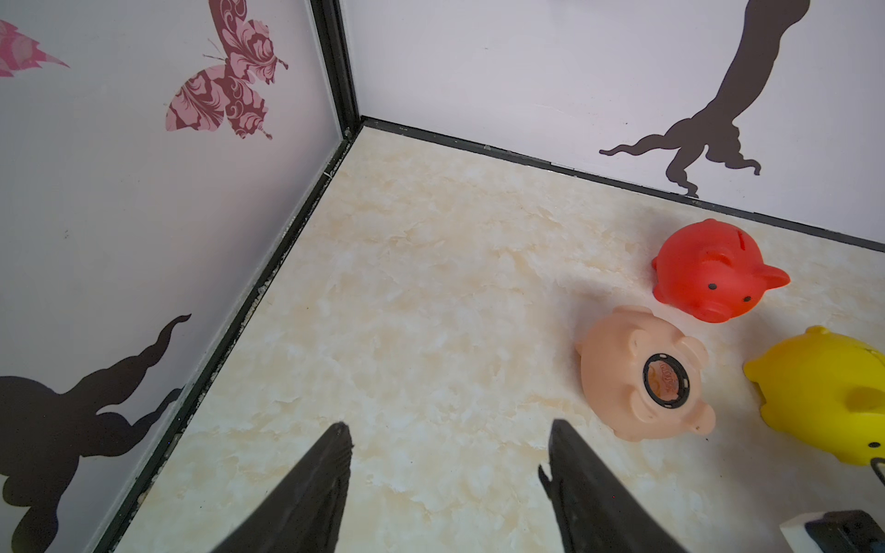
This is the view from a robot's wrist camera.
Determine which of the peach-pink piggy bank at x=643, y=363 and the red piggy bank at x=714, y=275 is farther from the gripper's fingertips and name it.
the red piggy bank
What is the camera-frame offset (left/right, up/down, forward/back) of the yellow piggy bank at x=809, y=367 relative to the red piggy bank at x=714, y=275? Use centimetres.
7.2 centimeters right, 8.9 centimeters down and 3.0 centimeters back
